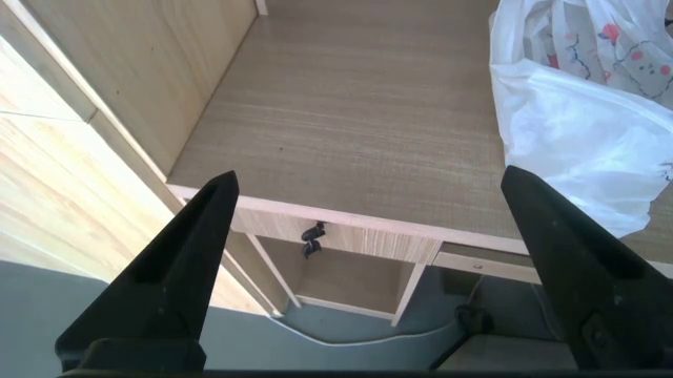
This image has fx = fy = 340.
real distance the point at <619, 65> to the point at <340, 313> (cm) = 85
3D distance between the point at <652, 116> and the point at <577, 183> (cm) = 7
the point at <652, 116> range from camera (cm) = 26
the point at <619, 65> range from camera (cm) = 45
